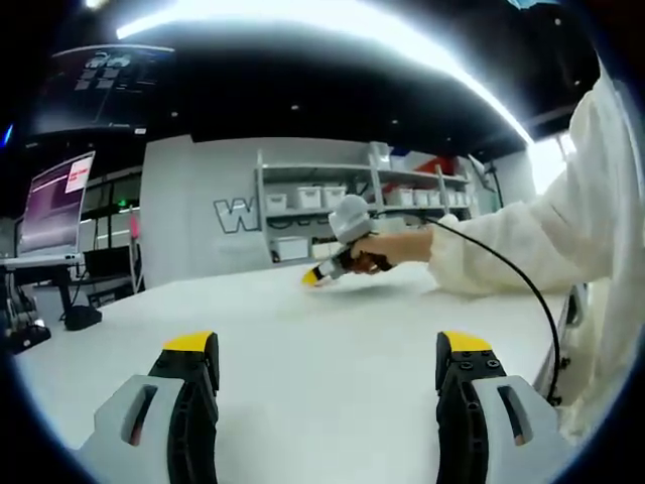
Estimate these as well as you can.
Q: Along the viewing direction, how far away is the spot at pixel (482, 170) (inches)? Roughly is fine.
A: ~64 in
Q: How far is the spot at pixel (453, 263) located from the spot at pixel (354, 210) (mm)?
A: ~191 mm
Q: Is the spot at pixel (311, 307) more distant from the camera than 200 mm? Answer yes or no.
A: Yes
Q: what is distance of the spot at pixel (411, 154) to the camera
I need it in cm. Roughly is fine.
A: ~469 cm
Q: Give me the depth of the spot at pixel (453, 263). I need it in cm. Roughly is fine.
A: ~29 cm
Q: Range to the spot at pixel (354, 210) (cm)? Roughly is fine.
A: ~37 cm
